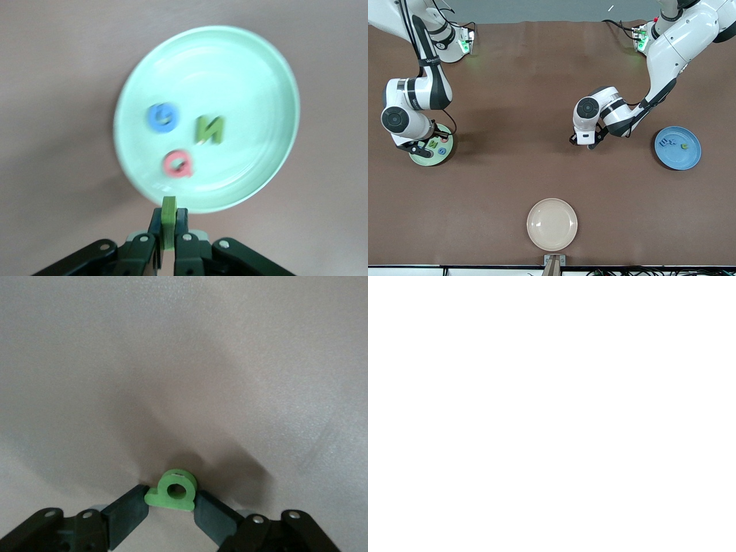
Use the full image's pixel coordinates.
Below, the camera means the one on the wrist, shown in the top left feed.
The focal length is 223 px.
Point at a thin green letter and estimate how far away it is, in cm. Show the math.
Pixel: (168, 221)
Edges: (166, 249), (170, 196)
Size in the image = √((170 - 166)² + (249 - 196)²) = 53 px
Physical size ≈ 3.4 cm
Depth = focal length × physical size / size in the image = 223 × 3.4 / 53 = 14.3 cm
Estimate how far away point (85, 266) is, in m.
0.096
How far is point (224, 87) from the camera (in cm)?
24.3
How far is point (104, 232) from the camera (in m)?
0.266
